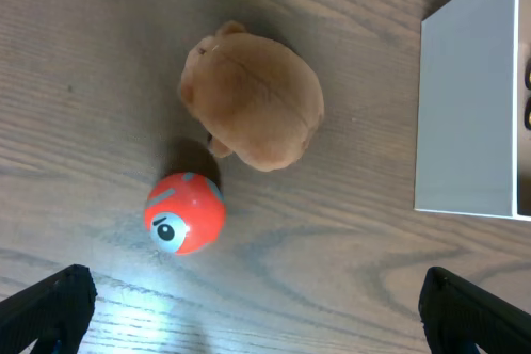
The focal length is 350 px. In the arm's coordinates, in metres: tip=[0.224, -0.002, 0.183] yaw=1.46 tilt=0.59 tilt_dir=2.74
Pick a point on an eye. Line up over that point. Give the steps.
Eye: pixel (167, 230)
Going straight down, the gripper lands at: (209, 233)
Offset right in the image: about -0.027 m
Offset up in the image: about 0.003 m
Image right, in the arm's axes = (cos(yaw), sin(yaw)) = (cos(1.46), sin(1.46)) = (0.111, 0.994)
Image up, in the arm's axes = (-sin(yaw), cos(yaw)) = (-0.994, 0.111)
Move = offset right * image right + offset up * image up = -0.027 * (0.111, 0.994) + 0.003 * (-0.994, 0.111) = (-0.006, -0.027) m
New position = tip + move = (0.224, -0.002) + (-0.006, -0.027) = (0.218, -0.029) m
Distance to move = sqrt((-0.006)^2 + (-0.027)^2) = 0.028 m
Lined up to begin with (within 0.02 m)? 0.028 >= 0.02, so no
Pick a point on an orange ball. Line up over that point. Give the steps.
Orange ball: pixel (183, 215)
Going straight down, the gripper lands at: (209, 233)
Offset right in the image: about -0.018 m
Offset up in the image: about 0.013 m
Image right, in the arm's axes = (cos(yaw), sin(yaw)) = (cos(1.46), sin(1.46)) = (0.111, 0.994)
Image up, in the arm's axes = (-sin(yaw), cos(yaw)) = (-0.994, 0.111)
Move = offset right * image right + offset up * image up = -0.018 * (0.111, 0.994) + 0.013 * (-0.994, 0.111) = (-0.015, -0.016) m
New position = tip + move = (0.224, -0.002) + (-0.015, -0.016) = (0.209, -0.018) m
Distance to move = sqrt((-0.015)^2 + (-0.016)^2) = 0.022 m
Lined up to begin with (within 0.02 m)? 0.022 >= 0.02, so no
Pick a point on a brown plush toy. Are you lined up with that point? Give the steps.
Brown plush toy: pixel (251, 86)
Going straight down, the gripper lands at: (209, 233)
Offset right in the image: about 0.023 m
Offset up in the image: about 0.096 m
Image right, in the arm's axes = (cos(yaw), sin(yaw)) = (cos(1.46), sin(1.46)) = (0.111, 0.994)
Image up, in the arm's axes = (-sin(yaw), cos(yaw)) = (-0.994, 0.111)
Move = offset right * image right + offset up * image up = 0.023 * (0.111, 0.994) + 0.096 * (-0.994, 0.111) = (-0.093, 0.034) m
New position = tip + move = (0.224, -0.002) + (-0.093, 0.034) = (0.131, 0.032) m
Distance to move = sqrt((-0.093)^2 + 0.034^2) = 0.099 m
Lined up (within 0.02 m)? 0.099 >= 0.02, so no
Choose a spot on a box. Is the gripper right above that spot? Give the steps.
Box: pixel (495, 171)
Going straight down, the gripper lands at: (209, 233)
Offset right in the image: about 0.188 m
Offset up in the image: about 0.044 m
Image right, in the arm's axes = (cos(yaw), sin(yaw)) = (cos(1.46), sin(1.46)) = (0.111, 0.994)
Image up, in the arm's axes = (-sin(yaw), cos(yaw)) = (-0.994, 0.111)
Move = offset right * image right + offset up * image up = 0.188 * (0.111, 0.994) + 0.044 * (-0.994, 0.111) = (-0.023, 0.192) m
New position = tip + move = (0.224, -0.002) + (-0.023, 0.192) = (0.201, 0.190) m
Distance to move = sqrt((-0.023)^2 + 0.192^2) = 0.193 m
Lined up (within 0.02 m)? 0.193 >= 0.02, so no
